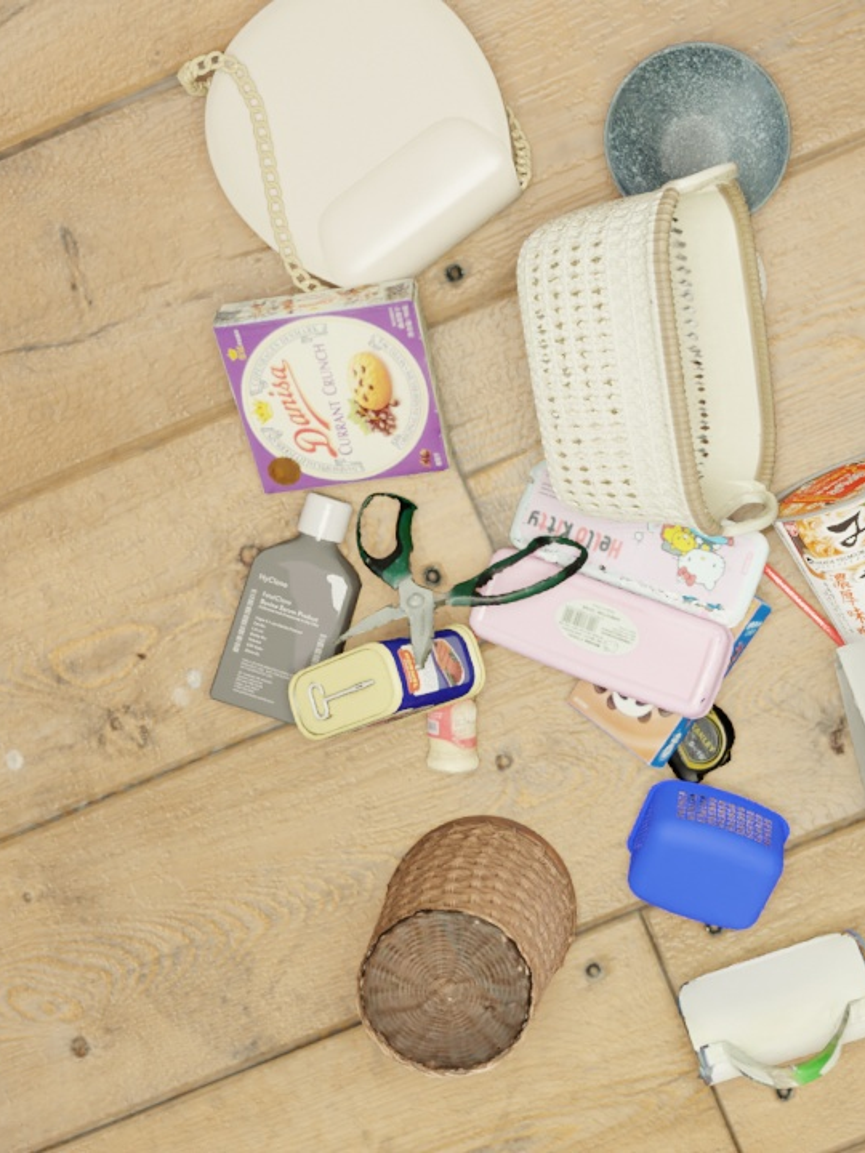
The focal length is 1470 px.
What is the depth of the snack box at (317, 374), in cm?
108.7
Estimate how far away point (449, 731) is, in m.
1.117
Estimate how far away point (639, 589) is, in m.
1.081
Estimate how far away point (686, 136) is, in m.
1.062
